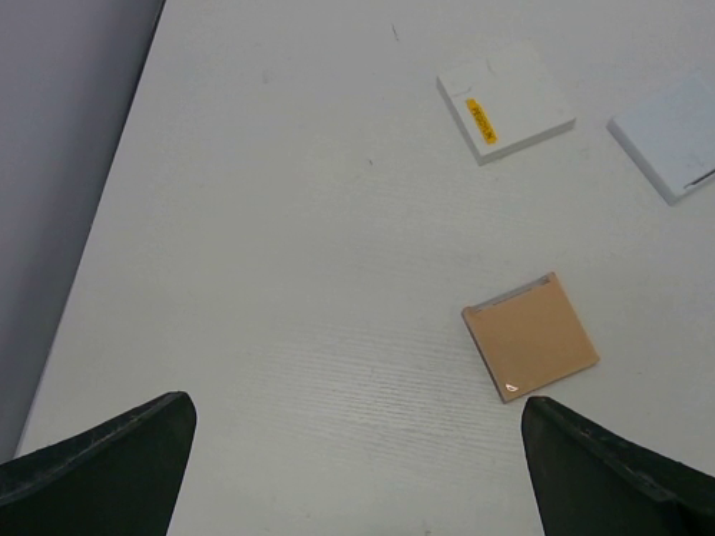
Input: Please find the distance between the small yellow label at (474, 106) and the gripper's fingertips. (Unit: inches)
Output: Estimated at 12.6 inches.
